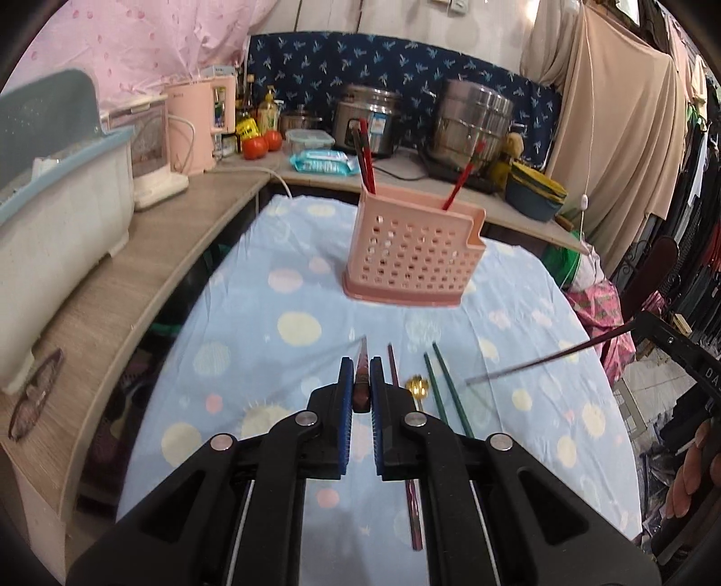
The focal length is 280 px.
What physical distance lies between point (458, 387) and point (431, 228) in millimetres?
194

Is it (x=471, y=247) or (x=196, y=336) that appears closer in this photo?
(x=196, y=336)

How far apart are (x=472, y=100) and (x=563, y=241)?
547 mm

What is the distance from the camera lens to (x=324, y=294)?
14.82 inches

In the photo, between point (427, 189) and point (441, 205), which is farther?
point (427, 189)

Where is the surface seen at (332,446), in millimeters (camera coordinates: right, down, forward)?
(-8, 42, 67)

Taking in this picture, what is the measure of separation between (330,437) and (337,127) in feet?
3.286

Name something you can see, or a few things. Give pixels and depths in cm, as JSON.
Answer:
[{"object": "pink basket", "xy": [412, 255], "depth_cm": 34.4}]

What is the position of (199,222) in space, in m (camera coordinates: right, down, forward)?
(-0.264, -0.113, 0.388)

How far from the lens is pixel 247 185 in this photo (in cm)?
52.4

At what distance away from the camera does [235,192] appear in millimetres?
488

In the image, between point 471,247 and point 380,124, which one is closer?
point 471,247

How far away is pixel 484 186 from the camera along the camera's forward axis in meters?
0.851

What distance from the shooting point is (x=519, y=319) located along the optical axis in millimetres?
418

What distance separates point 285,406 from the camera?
251 mm

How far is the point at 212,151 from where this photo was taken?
0.554 metres

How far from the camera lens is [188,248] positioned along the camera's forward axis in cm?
33.4

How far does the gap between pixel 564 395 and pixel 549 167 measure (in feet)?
3.717
